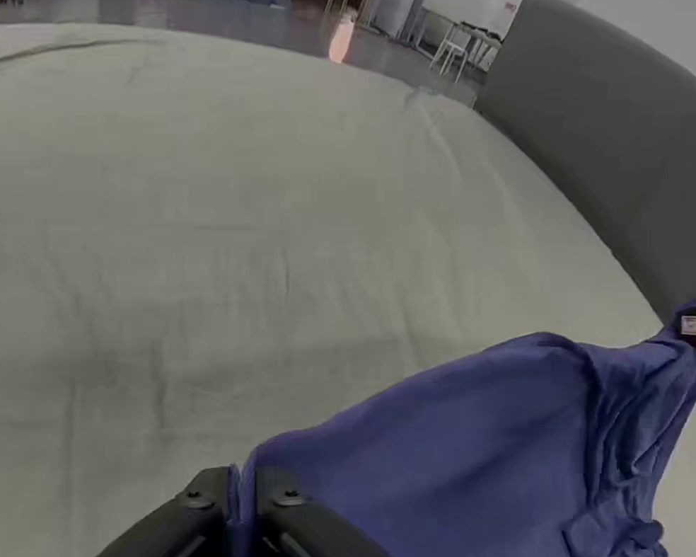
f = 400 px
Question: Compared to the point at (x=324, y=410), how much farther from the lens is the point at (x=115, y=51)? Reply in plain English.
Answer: That's about 37.2 centimetres.

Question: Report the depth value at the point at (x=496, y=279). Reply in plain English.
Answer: Close to 56.6 centimetres.

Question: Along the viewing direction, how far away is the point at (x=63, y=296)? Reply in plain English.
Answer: Its depth is about 27.3 centimetres.

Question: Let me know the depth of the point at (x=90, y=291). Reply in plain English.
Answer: Depth: 28.9 centimetres.

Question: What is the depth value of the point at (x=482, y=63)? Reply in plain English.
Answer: That's 641.9 centimetres.

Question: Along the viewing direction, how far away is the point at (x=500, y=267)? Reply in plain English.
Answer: The point at (x=500, y=267) sits about 59.6 centimetres away.

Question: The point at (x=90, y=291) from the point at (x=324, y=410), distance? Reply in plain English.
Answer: Looks like 22.1 centimetres.

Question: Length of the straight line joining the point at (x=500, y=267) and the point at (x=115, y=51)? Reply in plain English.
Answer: roughly 86.3 centimetres

